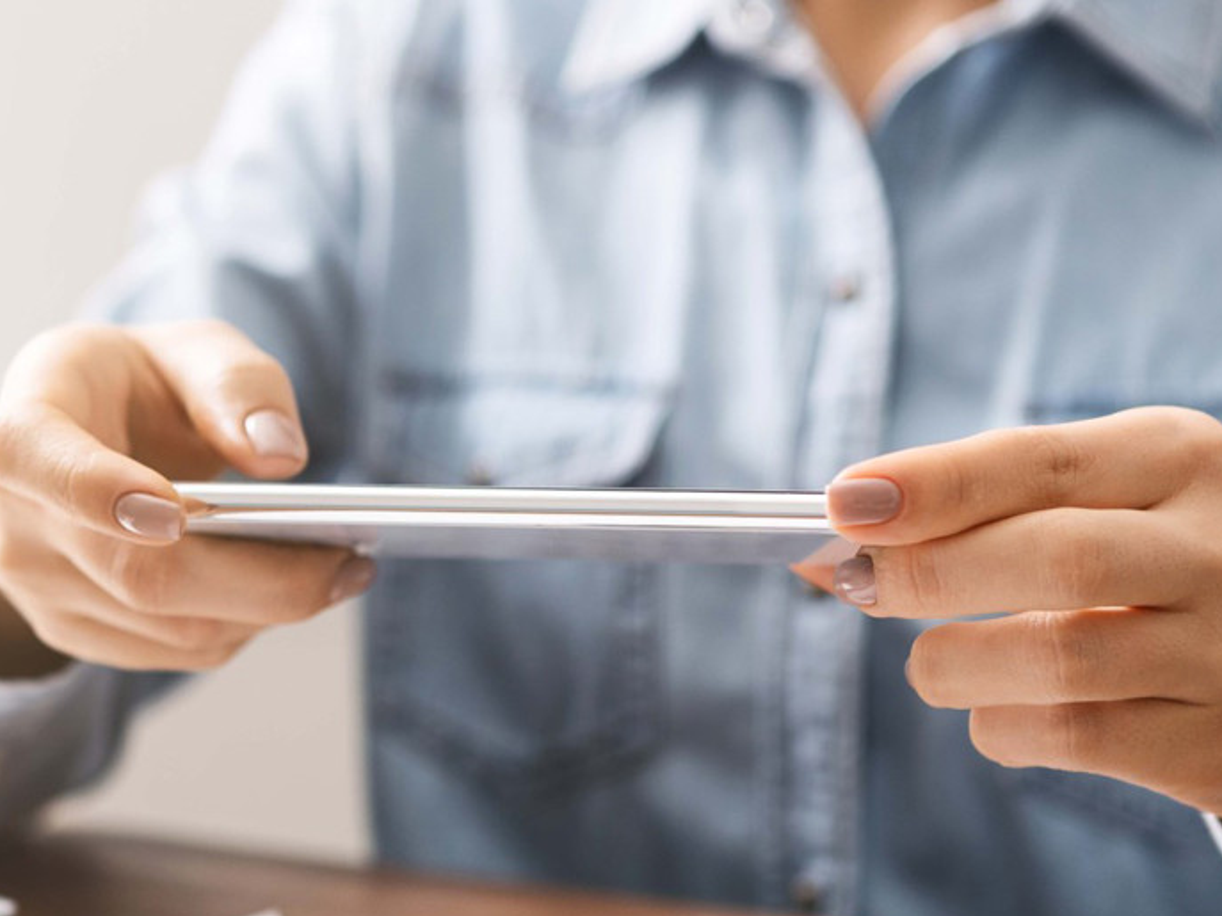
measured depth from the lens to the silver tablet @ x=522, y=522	617 mm.
